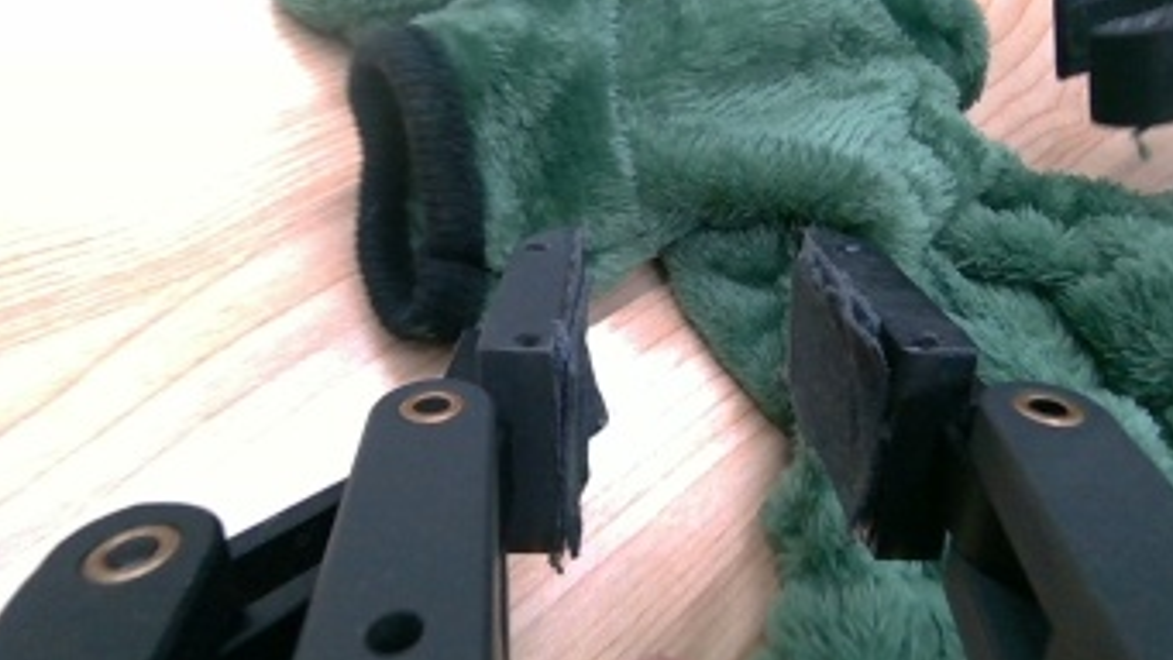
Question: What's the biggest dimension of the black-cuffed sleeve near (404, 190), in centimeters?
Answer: approximately 5.2 centimeters

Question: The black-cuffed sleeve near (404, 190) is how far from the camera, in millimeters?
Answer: approximately 128 millimeters

